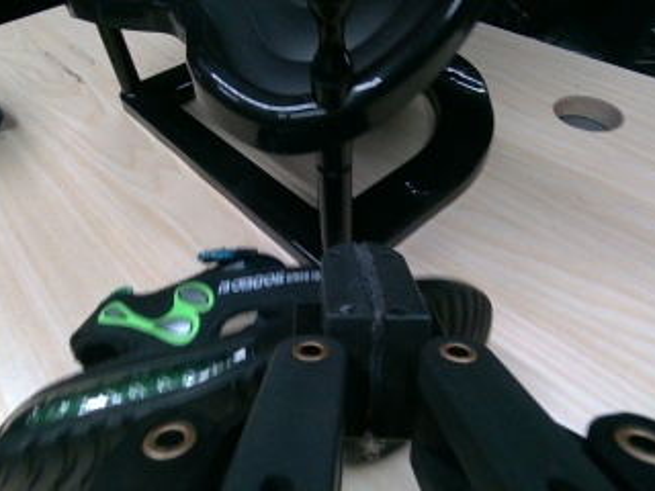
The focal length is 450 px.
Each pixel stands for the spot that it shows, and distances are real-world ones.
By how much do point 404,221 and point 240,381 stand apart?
170 millimetres

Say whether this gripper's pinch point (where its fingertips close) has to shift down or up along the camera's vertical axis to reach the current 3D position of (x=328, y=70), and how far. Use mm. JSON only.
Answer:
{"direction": "up", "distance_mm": 69}

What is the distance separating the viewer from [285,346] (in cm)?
7.1

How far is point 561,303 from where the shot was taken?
23.3 centimetres

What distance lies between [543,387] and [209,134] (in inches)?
10.18

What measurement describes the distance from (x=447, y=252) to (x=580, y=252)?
0.074 m

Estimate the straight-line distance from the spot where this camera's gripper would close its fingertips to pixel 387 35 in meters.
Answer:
0.106

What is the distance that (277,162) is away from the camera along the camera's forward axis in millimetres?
309

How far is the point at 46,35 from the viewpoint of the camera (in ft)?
1.477

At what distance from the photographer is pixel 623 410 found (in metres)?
0.199

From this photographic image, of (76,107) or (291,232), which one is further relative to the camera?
(76,107)

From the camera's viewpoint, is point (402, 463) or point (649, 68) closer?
point (402, 463)

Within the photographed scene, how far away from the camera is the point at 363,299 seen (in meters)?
0.081

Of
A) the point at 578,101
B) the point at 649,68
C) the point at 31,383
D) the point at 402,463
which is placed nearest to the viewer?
the point at 402,463

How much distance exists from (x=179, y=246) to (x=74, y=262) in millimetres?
63

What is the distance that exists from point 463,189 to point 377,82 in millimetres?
140

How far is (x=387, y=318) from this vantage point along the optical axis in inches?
3.00

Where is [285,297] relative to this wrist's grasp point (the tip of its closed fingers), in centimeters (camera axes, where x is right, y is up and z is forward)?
(-2.1, -1.3, 5.2)

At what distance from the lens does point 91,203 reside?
0.958 feet

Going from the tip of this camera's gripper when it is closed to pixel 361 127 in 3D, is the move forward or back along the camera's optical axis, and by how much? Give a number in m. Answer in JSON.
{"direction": "forward", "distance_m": 0.059}

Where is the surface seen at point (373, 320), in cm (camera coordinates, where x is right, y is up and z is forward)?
(0.8, -1.3, 7.6)

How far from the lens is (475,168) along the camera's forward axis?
11.27 inches

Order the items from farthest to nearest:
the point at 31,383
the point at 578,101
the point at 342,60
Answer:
the point at 578,101, the point at 31,383, the point at 342,60

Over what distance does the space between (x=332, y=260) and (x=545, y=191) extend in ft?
0.769

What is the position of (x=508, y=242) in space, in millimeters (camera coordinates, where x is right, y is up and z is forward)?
(104, 2, 259)

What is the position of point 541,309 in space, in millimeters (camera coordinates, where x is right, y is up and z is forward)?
(110, -33, 231)
